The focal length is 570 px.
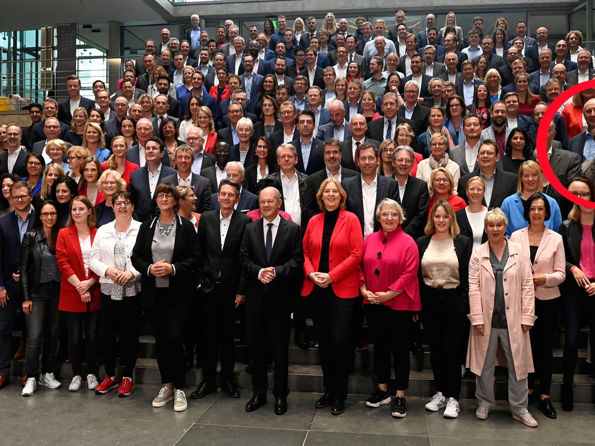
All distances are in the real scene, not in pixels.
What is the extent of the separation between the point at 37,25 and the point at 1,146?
1134cm

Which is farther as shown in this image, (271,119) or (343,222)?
(271,119)

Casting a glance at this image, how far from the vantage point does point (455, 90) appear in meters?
7.97

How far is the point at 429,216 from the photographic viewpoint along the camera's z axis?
5022 mm

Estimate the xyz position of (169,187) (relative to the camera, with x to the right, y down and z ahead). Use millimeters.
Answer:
(-1133, -313, 5105)

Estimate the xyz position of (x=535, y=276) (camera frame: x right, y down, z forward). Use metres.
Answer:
(2.02, 0.46, 4.80)

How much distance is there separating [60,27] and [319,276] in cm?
1466

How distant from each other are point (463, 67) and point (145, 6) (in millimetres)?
10652

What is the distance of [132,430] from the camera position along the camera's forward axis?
456 centimetres

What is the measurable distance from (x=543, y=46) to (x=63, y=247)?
30.0 ft

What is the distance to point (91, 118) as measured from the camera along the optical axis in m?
7.77

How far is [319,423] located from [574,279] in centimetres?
248

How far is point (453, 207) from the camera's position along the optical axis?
5.44 m

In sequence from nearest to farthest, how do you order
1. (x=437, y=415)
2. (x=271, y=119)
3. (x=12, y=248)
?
(x=437, y=415) < (x=12, y=248) < (x=271, y=119)

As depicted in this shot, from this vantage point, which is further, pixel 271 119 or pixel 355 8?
pixel 355 8

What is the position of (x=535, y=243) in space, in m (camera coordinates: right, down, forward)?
(2.06, 0.17, 4.91)

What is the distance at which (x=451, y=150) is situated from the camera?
6520 millimetres

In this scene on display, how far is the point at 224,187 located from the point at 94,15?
44.7 ft

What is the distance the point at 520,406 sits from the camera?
185 inches

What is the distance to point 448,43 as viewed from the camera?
10.2m

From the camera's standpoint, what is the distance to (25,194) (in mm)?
5813

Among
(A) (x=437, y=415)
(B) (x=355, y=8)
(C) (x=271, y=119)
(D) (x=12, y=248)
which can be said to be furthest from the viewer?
(B) (x=355, y=8)

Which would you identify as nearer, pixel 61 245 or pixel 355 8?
pixel 61 245
